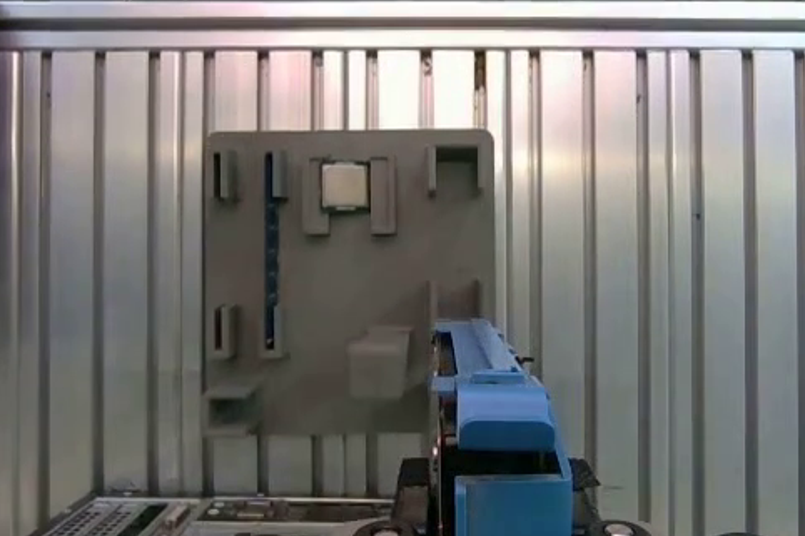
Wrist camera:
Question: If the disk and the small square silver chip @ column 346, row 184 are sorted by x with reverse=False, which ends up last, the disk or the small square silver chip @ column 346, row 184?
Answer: the disk

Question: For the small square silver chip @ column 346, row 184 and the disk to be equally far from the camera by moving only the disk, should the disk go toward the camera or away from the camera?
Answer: away from the camera

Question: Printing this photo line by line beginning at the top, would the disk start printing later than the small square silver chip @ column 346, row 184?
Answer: yes

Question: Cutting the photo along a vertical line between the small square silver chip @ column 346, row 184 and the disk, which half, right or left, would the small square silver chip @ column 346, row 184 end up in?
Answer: left

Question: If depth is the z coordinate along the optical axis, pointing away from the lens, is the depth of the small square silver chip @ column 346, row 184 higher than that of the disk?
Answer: yes

